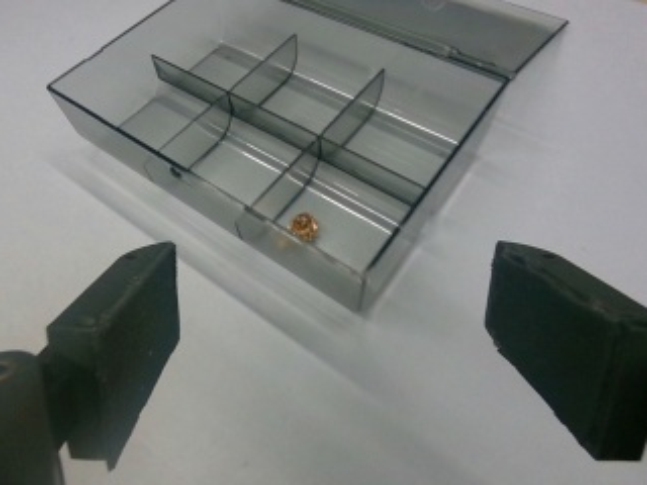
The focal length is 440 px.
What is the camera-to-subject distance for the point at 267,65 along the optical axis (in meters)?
0.245

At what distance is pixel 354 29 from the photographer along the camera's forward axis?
23.8 centimetres

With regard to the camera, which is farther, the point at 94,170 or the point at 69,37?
the point at 69,37

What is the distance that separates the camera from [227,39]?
289 mm

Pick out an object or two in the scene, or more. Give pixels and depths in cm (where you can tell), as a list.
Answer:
- box (431, 192): 17.8 cm
- small gold bead (304, 225)

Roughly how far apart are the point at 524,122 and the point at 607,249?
0.083m

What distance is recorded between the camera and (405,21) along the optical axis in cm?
29.9

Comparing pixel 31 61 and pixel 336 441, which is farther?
pixel 31 61

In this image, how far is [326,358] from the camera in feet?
0.587

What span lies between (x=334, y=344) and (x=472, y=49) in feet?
0.687

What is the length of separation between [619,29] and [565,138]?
111mm

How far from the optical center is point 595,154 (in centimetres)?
23.6

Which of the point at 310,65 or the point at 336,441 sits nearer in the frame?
the point at 336,441

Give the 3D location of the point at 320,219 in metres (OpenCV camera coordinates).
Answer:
(-0.002, -0.011, 0.213)

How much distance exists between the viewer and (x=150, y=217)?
216mm

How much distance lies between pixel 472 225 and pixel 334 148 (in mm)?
75

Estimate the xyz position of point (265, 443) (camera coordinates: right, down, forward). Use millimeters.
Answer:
(-22, 75, 162)

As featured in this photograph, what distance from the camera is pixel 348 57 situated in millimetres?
278
